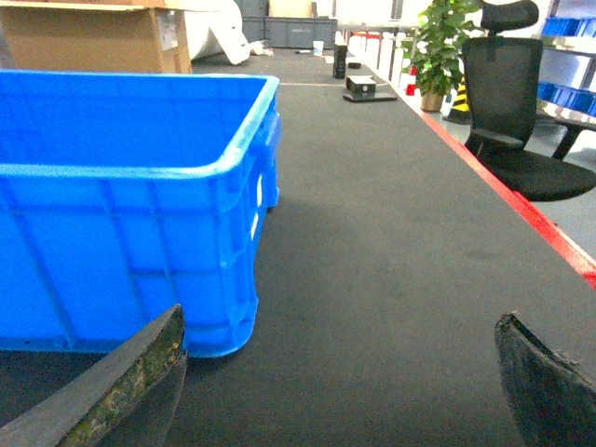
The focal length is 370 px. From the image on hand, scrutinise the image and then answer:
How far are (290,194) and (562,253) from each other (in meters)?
0.377

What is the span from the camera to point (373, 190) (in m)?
0.613

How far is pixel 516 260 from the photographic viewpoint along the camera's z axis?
0.447 meters

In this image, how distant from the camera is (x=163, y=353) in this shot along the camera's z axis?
83 millimetres

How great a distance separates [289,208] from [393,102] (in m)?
0.802

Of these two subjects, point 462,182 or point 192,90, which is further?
point 462,182

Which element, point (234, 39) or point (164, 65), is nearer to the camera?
point (164, 65)

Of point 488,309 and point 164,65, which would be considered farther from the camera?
point 164,65

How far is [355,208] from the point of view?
55.4cm

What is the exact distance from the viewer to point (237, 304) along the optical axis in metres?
0.308

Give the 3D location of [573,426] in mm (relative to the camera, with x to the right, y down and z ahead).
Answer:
(53, 39, 74)

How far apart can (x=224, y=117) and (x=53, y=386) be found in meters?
0.363

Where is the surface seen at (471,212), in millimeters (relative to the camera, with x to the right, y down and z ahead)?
(247, -28, 553)

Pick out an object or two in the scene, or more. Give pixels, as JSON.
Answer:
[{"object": "potted plant", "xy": [439, 47]}]

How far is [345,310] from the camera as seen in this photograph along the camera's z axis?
365 mm

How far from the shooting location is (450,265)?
0.432m

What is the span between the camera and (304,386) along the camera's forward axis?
0.296 metres

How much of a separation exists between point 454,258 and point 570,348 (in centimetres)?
14.7
